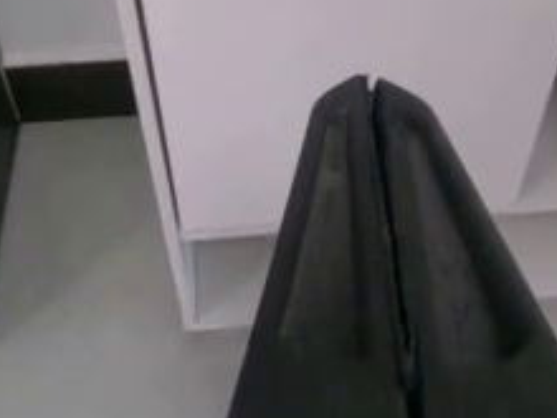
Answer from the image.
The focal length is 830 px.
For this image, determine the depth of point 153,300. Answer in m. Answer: Approx. 0.703m.
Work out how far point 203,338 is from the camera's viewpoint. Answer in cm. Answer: Approx. 68.1cm.
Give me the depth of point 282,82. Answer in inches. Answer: Approx. 18.9in.
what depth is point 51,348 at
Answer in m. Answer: Approx. 0.679m.
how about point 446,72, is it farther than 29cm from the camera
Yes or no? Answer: Yes.
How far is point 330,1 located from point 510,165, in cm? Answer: Approx. 19.7cm.
